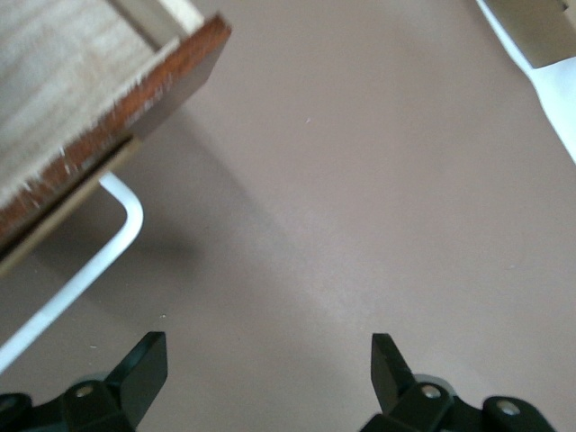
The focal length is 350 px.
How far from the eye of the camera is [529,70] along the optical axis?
1.487 ft

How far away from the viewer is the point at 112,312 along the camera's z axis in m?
0.31

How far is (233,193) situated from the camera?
34.0cm

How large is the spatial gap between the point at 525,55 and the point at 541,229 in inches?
9.09

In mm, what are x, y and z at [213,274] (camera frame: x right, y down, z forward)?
(-74, 52, 337)

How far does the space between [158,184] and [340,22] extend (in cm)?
25.2

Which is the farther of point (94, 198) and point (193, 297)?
point (193, 297)

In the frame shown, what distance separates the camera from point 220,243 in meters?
0.34

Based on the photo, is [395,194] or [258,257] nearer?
[258,257]

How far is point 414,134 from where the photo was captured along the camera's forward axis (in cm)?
40.2

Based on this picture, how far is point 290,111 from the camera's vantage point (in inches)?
13.95

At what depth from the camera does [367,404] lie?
396mm

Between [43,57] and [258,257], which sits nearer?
[43,57]

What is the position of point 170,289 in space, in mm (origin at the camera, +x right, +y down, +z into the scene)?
(-112, 65, 325)

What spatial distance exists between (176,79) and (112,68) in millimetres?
78

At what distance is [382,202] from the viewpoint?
39.2 centimetres

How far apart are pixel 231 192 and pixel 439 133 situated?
0.26 metres
